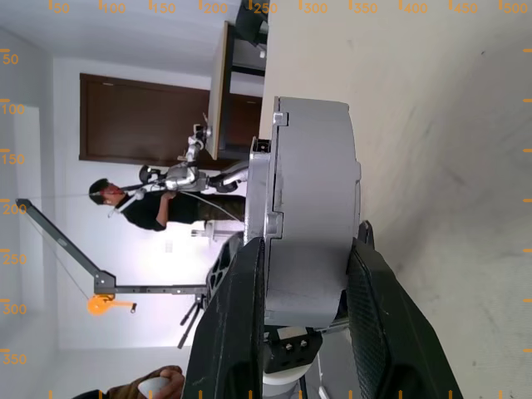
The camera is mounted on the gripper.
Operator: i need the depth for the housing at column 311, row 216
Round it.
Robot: 9 cm.
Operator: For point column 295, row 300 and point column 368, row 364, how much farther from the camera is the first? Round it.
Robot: 2 cm.
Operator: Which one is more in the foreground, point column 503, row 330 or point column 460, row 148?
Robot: Point column 503, row 330.
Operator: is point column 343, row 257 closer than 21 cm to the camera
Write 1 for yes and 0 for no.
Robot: 1
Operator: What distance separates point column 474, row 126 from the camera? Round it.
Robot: 16 cm.
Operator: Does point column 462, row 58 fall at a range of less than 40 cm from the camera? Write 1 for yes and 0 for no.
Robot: 1
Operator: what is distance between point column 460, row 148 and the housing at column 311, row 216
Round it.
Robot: 12 cm.
